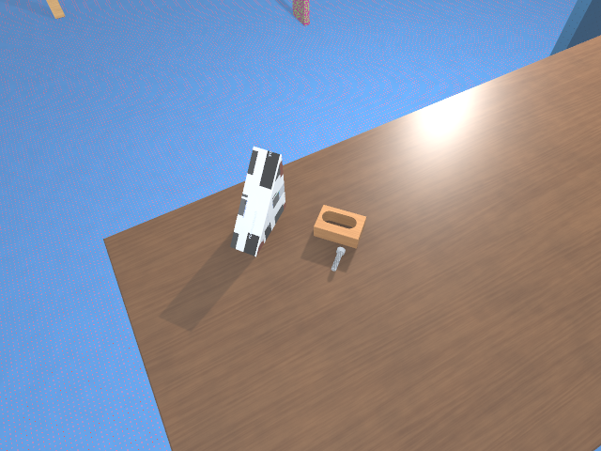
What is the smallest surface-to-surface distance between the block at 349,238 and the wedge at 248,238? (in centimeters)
6.3
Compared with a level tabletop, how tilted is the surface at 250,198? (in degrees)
48
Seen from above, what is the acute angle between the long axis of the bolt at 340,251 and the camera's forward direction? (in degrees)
23
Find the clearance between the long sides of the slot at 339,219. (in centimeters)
2.3
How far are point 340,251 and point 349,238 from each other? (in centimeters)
2.4
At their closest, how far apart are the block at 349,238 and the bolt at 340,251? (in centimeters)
1.2
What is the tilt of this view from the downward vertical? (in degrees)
36
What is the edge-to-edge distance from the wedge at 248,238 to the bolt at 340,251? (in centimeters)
10.9
